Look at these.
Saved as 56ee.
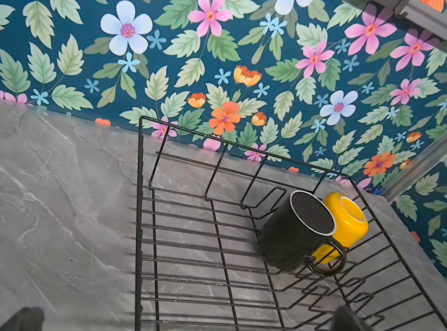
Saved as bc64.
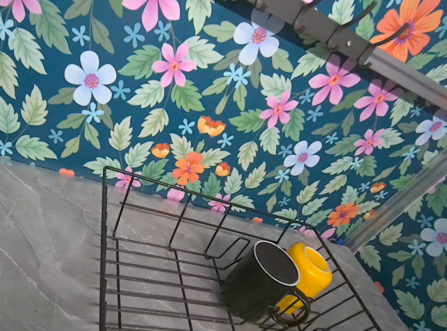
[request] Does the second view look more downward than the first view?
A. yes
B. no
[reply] B
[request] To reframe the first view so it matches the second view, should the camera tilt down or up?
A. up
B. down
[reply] A
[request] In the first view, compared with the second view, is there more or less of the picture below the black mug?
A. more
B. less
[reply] A
